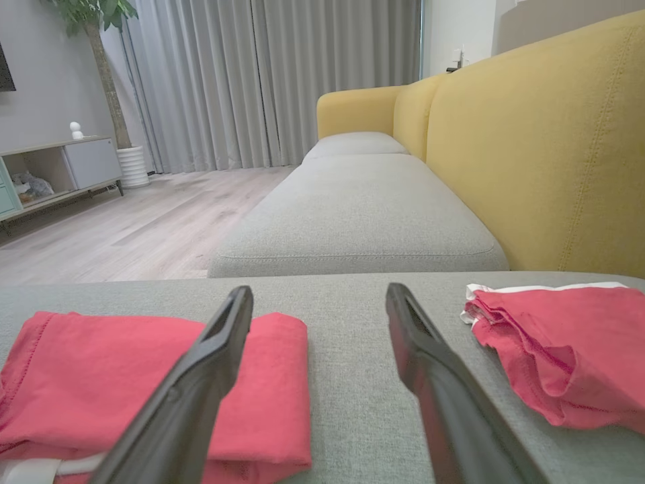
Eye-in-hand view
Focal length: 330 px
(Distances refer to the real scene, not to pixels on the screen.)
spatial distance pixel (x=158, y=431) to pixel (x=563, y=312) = 29.0 cm
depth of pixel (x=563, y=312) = 25.1 cm
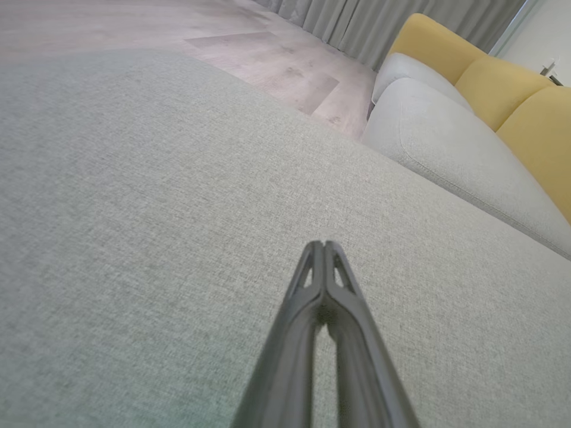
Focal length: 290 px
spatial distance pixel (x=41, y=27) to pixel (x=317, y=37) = 281.7 cm
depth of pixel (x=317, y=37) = 323.5 cm
